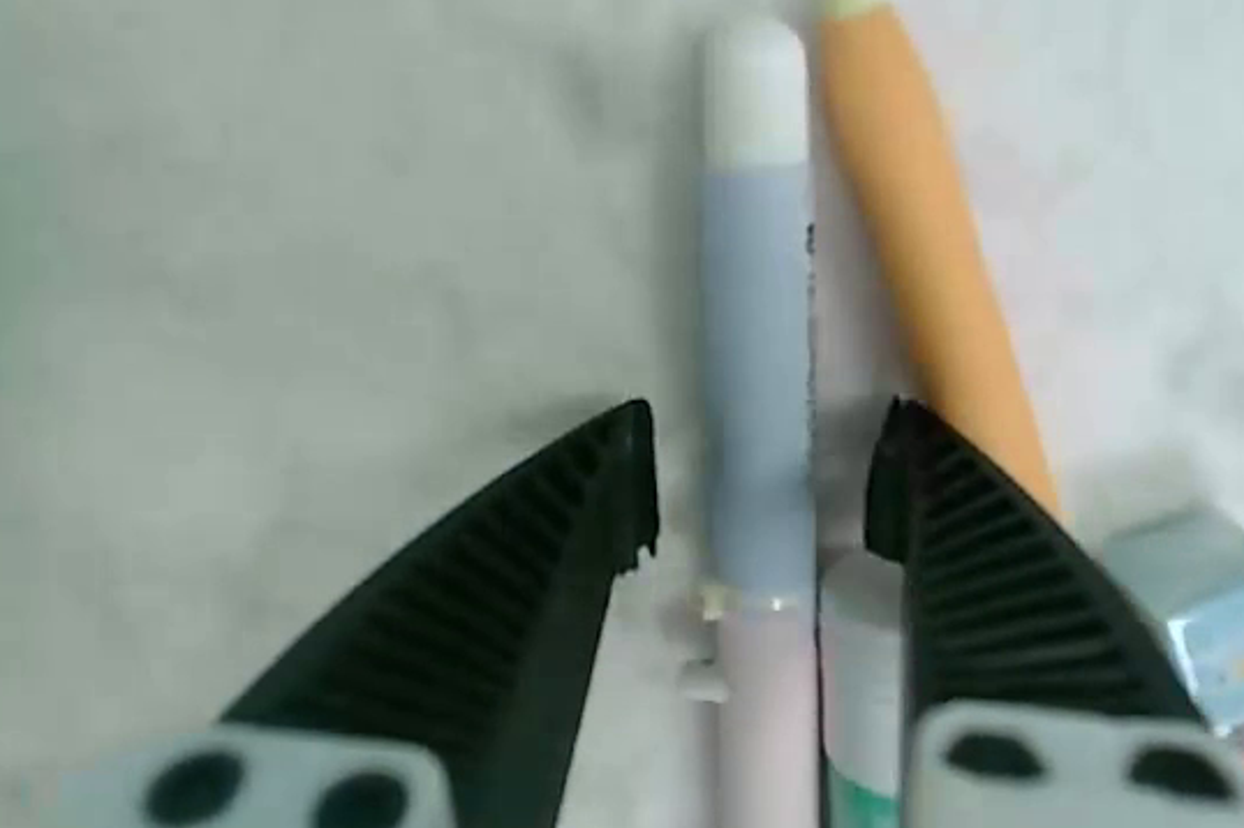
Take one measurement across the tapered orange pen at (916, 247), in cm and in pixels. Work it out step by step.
Real size ≈ 1.1 cm
Edges: (880, 260), (974, 229)
Size in the image = √((974 - 880)² + (260 - 229)²) = 99 px
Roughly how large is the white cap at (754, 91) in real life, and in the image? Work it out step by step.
Real size ≈ 1.6 cm
Edges: (752, 19), (757, 167)
Size in the image = √((757 - 752)² + (167 - 19)²) = 148 px
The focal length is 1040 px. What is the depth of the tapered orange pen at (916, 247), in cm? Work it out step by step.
Distance from the camera = focal length × real size / size in the image = 1040 × 1.1 / 99 = 11.6 cm
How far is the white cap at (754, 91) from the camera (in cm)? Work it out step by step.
Distance from the camera = focal length × real size / size in the image = 1040 × 1.6 / 148 = 11.2 cm
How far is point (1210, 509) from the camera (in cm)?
12.9
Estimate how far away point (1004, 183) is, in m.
0.12
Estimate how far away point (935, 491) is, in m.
0.11
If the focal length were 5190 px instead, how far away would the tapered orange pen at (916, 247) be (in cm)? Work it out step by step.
Distance from the camera = focal length × real size / size in the image = 5190 × 1.1 / 99 = 57.7 cm
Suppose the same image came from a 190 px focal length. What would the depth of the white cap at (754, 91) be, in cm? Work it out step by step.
Distance from the camera = focal length × real size / size in the image = 190 × 1.6 / 148 = 2.1 cm
